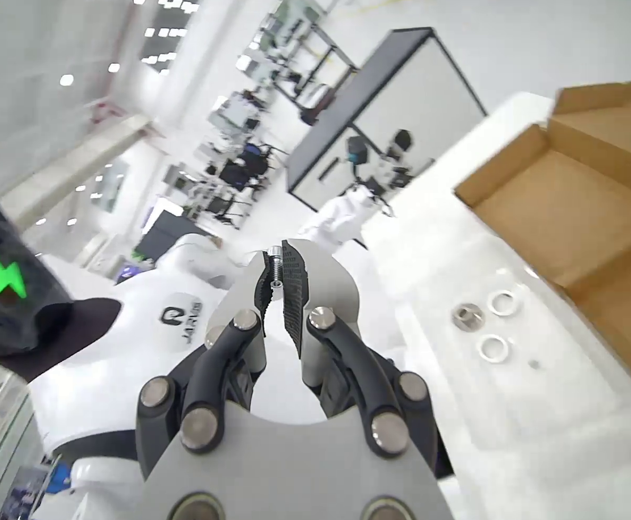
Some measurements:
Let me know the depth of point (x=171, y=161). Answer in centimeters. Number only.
519.9

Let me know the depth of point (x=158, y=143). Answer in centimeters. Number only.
503.1

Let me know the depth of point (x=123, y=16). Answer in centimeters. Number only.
394.3

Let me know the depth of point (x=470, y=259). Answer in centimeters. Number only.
57.3

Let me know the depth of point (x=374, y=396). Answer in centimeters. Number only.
6.5

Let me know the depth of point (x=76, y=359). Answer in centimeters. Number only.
29.8

